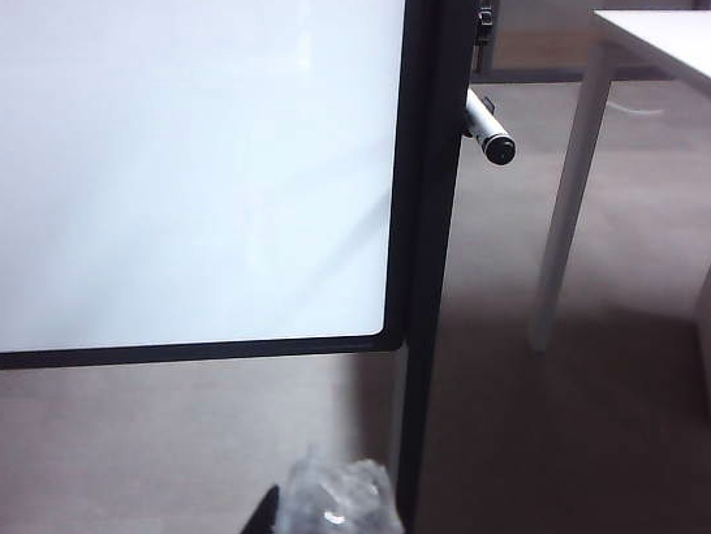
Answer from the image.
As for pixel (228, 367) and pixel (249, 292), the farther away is pixel (228, 367).
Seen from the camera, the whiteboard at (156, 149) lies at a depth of 353 millimetres.
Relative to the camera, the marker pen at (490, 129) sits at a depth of 329 millimetres.
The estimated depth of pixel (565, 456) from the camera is 1183 millimetres.
